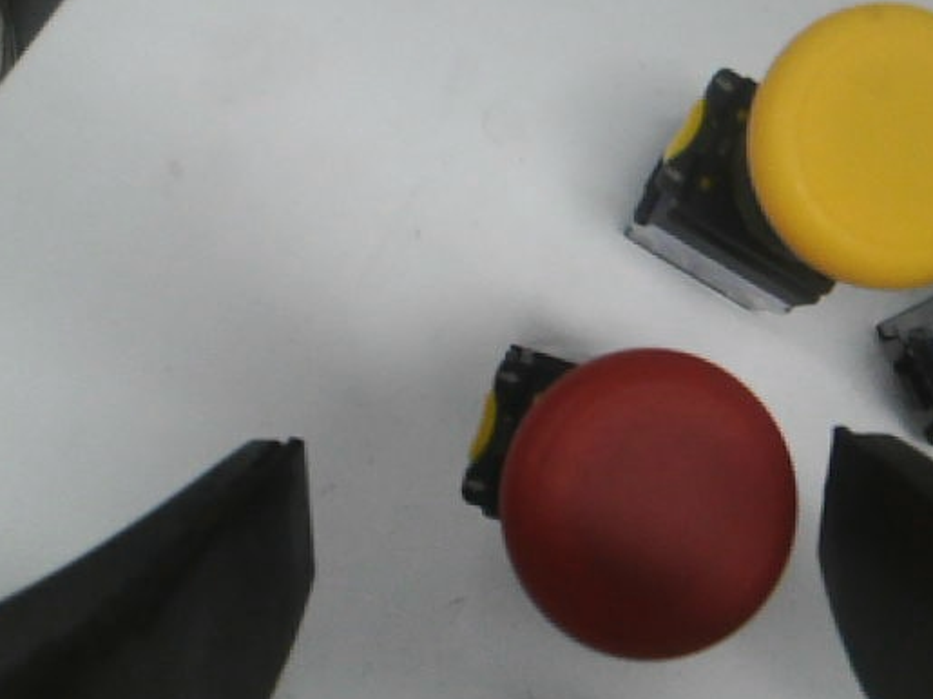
With the gripper fingers opening to 20 mm, is the red button seen at (x=647, y=486) too wide to fit between them? Answer in JSON. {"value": true}
If the robot picked up the red button seen at (x=647, y=486), would it need to carry it left or right to reach the yellow button seen at (x=884, y=131)? Answer in JSON. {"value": "right"}
When the yellow button seen at (x=884, y=131) is moved to the red button seen at (x=647, y=486), is the motion up or down in the image? Answer in JSON. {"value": "down"}
